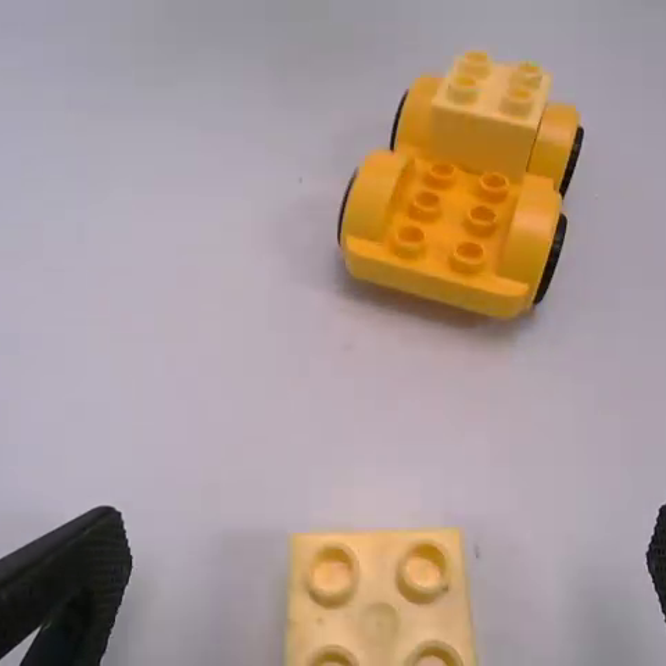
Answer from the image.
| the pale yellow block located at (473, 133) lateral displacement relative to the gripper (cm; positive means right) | 2.6 |
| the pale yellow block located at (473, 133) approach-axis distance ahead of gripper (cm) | 10.7 |
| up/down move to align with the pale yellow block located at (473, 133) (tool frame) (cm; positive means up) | 5.6 |
